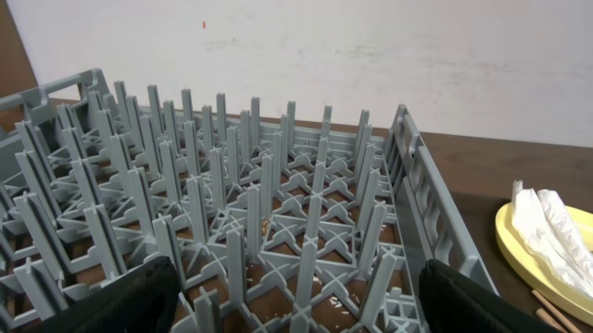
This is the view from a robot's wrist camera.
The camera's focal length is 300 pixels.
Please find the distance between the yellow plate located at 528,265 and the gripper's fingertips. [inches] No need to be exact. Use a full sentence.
The separation between the fingertips and the yellow plate located at 528,265 measures 13 in.
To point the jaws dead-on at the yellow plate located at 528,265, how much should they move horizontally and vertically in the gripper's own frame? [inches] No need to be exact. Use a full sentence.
To line the gripper up with the yellow plate located at 528,265 in its own frame, it should move 9 in to the right and 6 in down.
